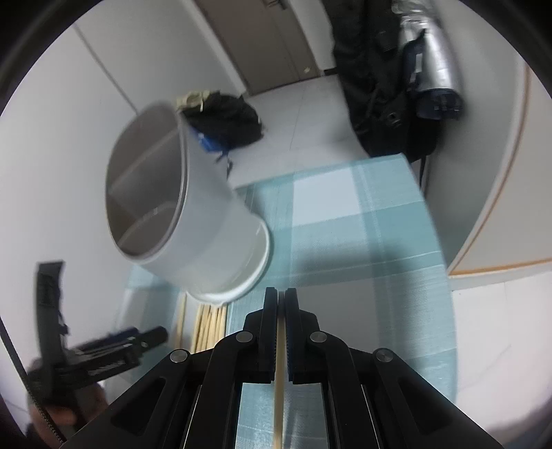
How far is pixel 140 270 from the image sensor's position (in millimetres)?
297

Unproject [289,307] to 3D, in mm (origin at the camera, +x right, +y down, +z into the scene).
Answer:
(4, 33, 100)

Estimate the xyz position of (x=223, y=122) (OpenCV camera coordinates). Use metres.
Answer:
(-0.338, -0.682, 1.073)

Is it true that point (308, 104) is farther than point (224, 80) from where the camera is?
No

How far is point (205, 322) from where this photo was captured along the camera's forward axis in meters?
0.20

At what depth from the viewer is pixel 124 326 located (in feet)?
0.79

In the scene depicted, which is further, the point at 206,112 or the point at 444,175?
the point at 206,112

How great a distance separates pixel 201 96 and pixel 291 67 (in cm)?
133.3

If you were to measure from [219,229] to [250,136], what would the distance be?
125.7 centimetres

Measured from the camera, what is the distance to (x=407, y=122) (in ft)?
0.84

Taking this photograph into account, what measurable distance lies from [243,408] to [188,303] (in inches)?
5.28

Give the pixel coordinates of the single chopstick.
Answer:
(278, 397)

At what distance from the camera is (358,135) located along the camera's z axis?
0.37m

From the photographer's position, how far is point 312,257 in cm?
19.9

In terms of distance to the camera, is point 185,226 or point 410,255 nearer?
point 185,226

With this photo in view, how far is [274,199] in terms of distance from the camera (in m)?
0.27

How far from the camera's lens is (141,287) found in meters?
0.28

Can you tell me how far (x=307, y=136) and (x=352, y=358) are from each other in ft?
4.01
